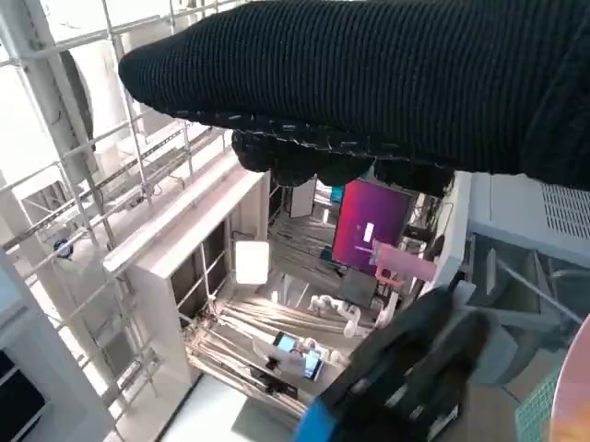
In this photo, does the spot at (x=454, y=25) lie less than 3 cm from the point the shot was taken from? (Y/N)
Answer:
N
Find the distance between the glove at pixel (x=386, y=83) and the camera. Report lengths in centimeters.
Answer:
Estimated at 7.0 cm.
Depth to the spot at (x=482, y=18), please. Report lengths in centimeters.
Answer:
Roughly 6.3 cm from the viewpoint.
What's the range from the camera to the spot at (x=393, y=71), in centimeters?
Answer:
6.9 cm or so.
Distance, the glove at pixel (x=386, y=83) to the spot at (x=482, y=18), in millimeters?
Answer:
Best guess: 18 mm.
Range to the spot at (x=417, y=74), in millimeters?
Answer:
About 68 mm from the camera.
